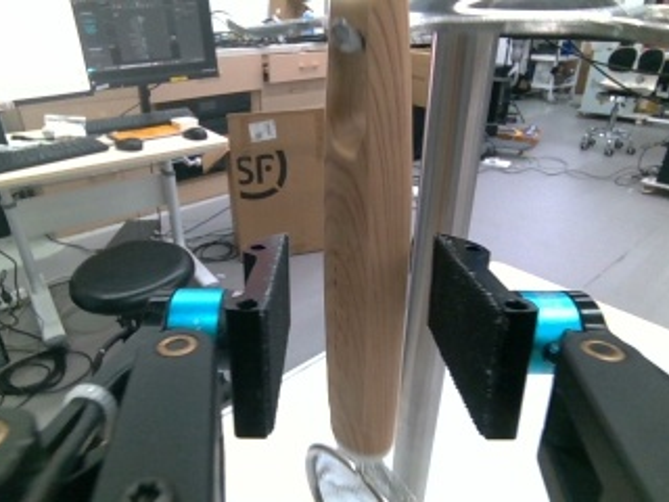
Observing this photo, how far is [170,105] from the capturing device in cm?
230.0

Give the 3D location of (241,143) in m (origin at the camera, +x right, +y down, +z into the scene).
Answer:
(-0.377, -0.434, 1.820)

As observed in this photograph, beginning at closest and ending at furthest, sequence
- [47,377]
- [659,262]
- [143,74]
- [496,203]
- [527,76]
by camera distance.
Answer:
1. [47,377]
2. [143,74]
3. [659,262]
4. [496,203]
5. [527,76]

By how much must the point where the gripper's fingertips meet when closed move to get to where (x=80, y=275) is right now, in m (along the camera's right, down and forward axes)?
(-0.645, 0.053, 1.002)

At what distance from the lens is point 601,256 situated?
2.175 m

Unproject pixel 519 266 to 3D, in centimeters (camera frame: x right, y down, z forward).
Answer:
(84.0, 7.1, 209.3)

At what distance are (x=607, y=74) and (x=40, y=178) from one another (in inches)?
167.12

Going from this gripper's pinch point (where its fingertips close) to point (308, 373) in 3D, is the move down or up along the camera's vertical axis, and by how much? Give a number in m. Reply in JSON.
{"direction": "down", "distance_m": 0.143}

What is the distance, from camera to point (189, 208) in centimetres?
259.3

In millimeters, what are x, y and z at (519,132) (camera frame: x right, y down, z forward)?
(1493, -956, 3717)

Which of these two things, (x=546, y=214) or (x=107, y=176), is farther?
(x=546, y=214)

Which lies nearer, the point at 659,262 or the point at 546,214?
the point at 659,262

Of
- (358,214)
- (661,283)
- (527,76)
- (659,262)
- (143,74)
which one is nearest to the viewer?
(358,214)

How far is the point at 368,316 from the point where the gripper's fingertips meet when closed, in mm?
10

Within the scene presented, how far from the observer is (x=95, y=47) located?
4.942 ft

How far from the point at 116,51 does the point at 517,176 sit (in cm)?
256.9

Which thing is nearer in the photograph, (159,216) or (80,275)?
(80,275)

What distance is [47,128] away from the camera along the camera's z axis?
1.532 m

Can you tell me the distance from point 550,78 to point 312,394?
18.329 feet

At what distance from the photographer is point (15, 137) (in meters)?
1.498

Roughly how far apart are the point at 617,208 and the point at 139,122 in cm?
260.4

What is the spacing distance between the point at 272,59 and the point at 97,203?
4.706 ft

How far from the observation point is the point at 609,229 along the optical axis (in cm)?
243.1

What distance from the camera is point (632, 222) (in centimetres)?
250.3

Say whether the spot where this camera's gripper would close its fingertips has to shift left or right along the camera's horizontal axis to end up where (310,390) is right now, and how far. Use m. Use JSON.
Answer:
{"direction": "left", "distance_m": 0.034}

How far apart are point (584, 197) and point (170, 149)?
2.481m

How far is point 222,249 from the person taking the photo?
2.152m
